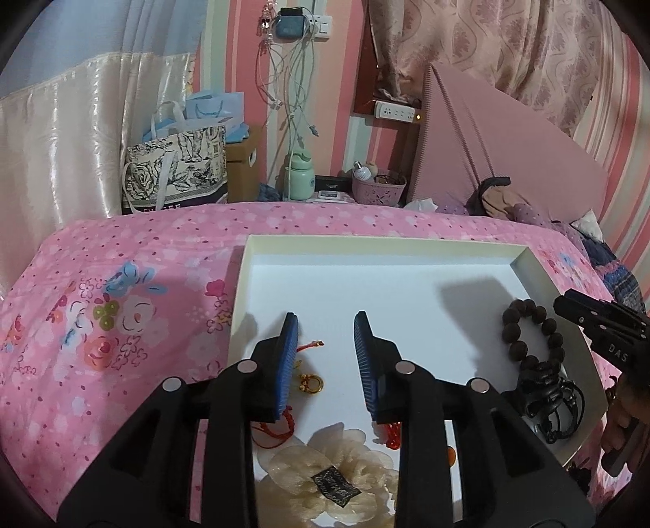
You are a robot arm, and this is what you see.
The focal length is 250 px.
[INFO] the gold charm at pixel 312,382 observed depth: 150 mm
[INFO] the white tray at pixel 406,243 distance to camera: 224 mm
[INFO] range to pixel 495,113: 701 mm
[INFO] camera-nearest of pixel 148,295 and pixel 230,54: Pixel 148,295
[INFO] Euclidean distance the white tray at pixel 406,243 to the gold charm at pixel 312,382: 147 mm
